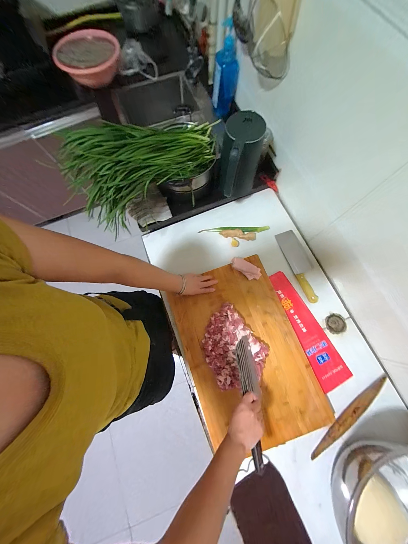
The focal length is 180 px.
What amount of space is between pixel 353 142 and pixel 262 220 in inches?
21.58

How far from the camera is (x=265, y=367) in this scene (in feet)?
1.909

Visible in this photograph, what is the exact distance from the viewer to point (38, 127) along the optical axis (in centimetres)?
96.5

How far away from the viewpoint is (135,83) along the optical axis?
2.839 ft

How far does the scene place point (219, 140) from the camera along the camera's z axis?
0.632 m

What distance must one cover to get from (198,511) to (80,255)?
0.464m

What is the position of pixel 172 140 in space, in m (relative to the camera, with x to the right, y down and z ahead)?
(-0.097, -0.411, 0.560)

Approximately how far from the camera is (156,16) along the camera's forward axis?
713 millimetres

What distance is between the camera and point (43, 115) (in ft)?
3.130

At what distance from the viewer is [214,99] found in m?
0.755

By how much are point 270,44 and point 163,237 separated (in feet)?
2.123

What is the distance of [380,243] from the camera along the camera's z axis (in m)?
0.580

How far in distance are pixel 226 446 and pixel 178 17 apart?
1.417m

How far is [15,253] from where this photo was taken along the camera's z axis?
20.5 centimetres

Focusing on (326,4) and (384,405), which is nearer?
(326,4)

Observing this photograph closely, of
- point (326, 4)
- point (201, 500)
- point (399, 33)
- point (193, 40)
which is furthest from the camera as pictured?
point (193, 40)

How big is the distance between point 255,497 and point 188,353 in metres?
0.509

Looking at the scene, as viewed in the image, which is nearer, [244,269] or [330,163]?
[244,269]

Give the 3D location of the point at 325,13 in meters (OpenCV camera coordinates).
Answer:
(0.299, -0.635, 0.439)

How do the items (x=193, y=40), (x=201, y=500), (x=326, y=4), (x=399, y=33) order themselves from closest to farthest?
(x=201, y=500)
(x=326, y=4)
(x=399, y=33)
(x=193, y=40)

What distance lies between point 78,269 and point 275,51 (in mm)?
742

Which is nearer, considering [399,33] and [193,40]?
[399,33]

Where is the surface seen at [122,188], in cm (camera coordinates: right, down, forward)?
(-22.6, -23.2, 49.9)
